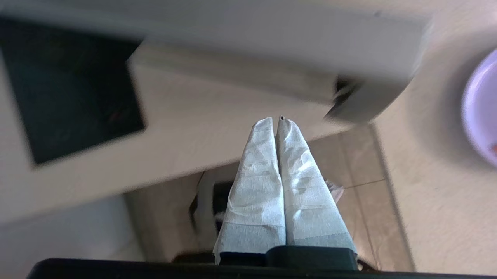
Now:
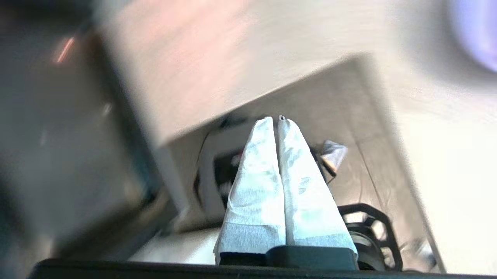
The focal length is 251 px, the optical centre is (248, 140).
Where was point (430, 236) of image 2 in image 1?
out of view
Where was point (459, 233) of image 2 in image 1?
out of view
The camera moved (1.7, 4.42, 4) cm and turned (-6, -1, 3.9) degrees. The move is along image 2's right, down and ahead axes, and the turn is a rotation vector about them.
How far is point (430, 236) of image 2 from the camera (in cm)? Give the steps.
Same point in image 1: out of view, so can't triangulate
Depth by eye ≈ 38.4 cm
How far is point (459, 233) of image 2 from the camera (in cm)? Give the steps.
Same point in image 1: out of view, so can't triangulate
Depth by eye ≈ 36.9 cm
